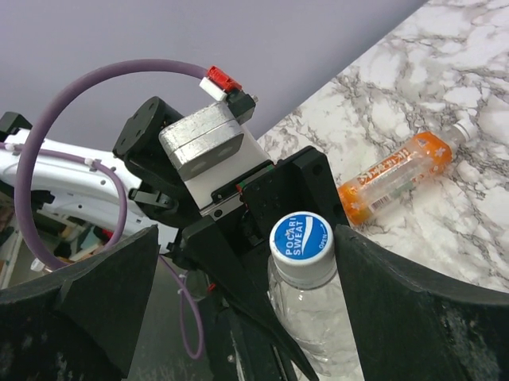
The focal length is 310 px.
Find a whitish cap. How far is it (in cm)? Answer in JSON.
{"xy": [464, 127], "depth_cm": 43.3}
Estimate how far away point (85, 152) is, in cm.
35.8
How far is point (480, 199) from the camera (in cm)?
42.0
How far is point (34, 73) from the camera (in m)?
0.575
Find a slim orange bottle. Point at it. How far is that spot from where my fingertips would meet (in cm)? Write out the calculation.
Where the fingertips would meet: at (244, 233), depth: about 14.9 cm
Slim orange bottle: at (395, 176), depth: about 45.1 cm
Forward = object depth - fingertip depth = 45.1 - 14.9 = 30.2 cm
Right of the fingertips: about 20.7 cm
Down from the fingertips: about -4.3 cm
Total distance = sqrt(forward^2 + right^2 + down^2) = sqrt(30.2^2 + 20.7^2 + (-4.3)^2) = 36.9 cm
